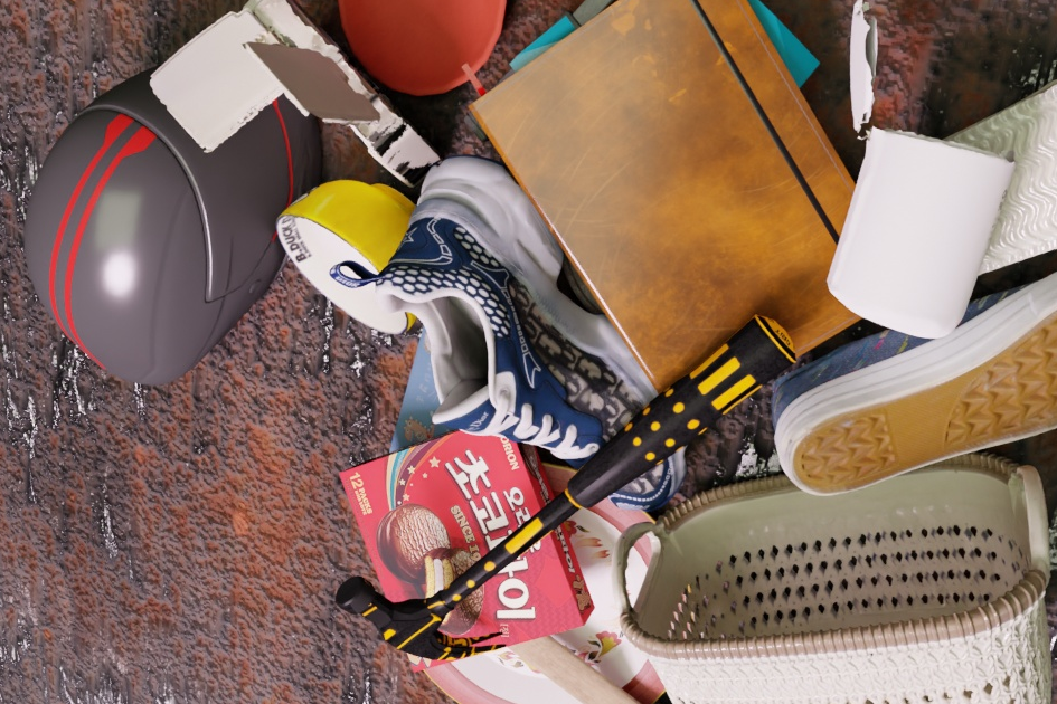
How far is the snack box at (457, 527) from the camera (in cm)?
72.5
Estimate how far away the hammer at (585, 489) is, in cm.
63.2
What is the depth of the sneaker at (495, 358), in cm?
64.8
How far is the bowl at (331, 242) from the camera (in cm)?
72.0
